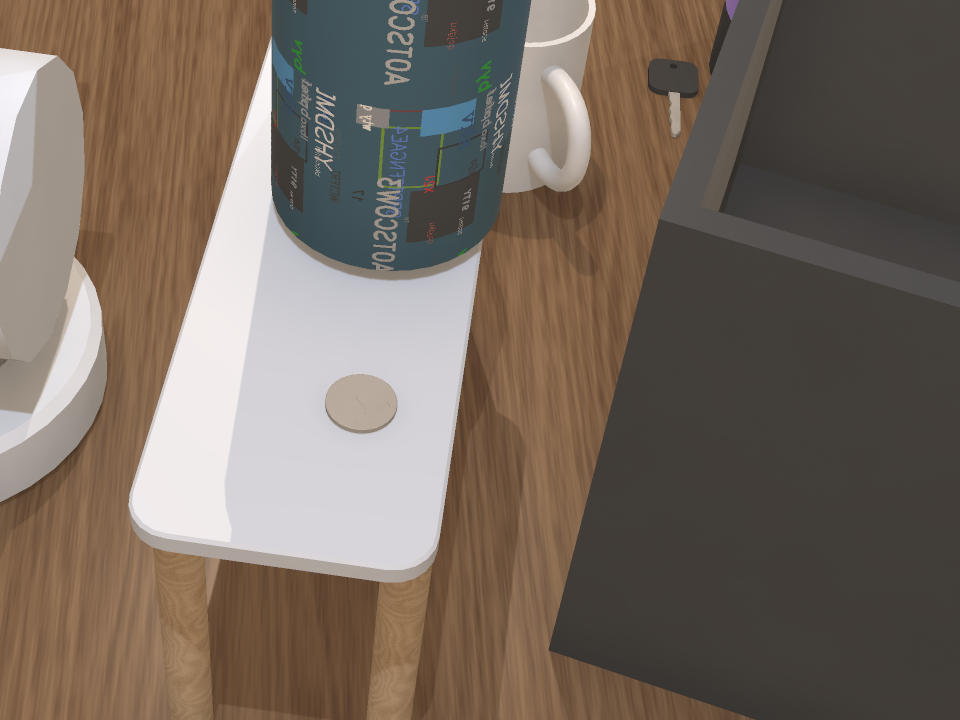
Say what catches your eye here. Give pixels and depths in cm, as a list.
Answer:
- coin (361,403): 44.9 cm

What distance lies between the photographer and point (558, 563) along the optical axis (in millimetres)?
606

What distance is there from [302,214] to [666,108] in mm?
359

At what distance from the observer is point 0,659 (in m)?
0.556

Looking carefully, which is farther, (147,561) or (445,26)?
(147,561)

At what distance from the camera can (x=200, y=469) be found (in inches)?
16.97

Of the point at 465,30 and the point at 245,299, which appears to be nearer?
the point at 465,30

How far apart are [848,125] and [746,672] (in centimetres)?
29.2

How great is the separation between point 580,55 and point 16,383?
0.281 metres

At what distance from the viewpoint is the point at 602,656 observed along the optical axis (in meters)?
0.573

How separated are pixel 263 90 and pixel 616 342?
8.48 inches

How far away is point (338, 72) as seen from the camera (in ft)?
1.398

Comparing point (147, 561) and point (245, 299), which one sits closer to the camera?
point (245, 299)

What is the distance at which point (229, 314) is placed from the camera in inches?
18.47

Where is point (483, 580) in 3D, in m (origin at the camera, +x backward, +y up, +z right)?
(-0.598, -0.083, 0.001)

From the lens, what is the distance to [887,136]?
72.8 centimetres

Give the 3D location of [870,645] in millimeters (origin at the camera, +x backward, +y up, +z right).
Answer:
(-518, -93, 128)

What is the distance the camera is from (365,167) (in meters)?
0.448
